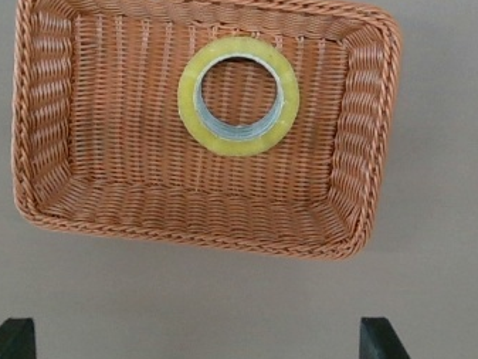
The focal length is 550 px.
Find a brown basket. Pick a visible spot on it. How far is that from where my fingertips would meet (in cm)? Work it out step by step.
Where the fingertips would meet: pixel (199, 330), depth ≈ 16.4 cm
Brown basket: pixel (108, 162), depth ≈ 57.0 cm
Forward = object depth − fingertip depth = 57.0 − 16.4 = 40.6 cm
Right of the fingertips ≈ -12.0 cm
Down from the fingertips ≈ -2.1 cm
Total distance = √(forward² + right² + down²) = √(40.6² + (-12.0)² + (-2.1)²) = 42.4 cm
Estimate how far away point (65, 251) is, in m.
0.59
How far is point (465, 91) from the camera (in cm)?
56.0
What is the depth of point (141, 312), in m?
0.61
